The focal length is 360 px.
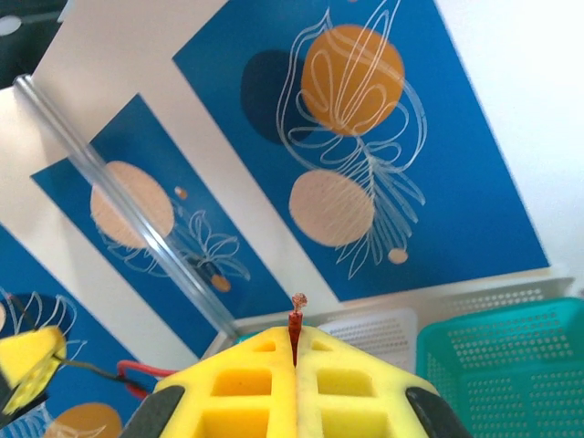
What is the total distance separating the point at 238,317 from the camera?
1039 mm

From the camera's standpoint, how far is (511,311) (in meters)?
0.574

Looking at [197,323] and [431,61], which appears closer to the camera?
[431,61]

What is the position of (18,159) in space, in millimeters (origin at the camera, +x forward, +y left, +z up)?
(782, 598, 132)

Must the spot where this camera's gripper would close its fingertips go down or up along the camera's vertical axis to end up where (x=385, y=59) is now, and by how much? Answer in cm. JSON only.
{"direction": "up", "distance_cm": 25.9}

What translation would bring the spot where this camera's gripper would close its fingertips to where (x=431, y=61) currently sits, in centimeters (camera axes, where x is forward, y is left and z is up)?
(38.9, -19.0, 24.7)

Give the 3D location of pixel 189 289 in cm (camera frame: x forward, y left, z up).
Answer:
(100.1, 28.2, -19.7)

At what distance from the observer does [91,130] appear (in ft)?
2.772

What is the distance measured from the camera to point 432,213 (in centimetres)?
60.9

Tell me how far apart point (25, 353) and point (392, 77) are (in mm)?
523

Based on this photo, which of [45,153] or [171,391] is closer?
[171,391]

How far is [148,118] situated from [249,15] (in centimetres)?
32.8

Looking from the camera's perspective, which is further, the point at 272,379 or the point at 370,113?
the point at 370,113

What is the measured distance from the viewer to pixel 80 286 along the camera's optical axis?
0.809m

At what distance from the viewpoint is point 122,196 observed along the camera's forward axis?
36.00 inches

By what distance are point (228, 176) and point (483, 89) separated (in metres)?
0.482

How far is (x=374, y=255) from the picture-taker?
2.332ft

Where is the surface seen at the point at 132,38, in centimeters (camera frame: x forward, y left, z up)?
(66.0, 29.2, 33.5)

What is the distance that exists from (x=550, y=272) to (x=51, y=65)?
1.060m

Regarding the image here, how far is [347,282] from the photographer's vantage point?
2.569 feet

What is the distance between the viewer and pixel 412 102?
0.522 m

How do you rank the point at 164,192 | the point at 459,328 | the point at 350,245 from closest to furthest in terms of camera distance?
the point at 459,328
the point at 350,245
the point at 164,192

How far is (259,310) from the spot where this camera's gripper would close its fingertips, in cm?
91.4

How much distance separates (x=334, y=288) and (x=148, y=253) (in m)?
0.503

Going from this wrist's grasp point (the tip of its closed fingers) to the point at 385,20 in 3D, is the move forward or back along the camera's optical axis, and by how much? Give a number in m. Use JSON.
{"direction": "forward", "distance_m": 0.384}

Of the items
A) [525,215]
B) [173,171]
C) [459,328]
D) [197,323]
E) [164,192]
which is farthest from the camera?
[197,323]

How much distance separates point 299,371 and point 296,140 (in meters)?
0.594
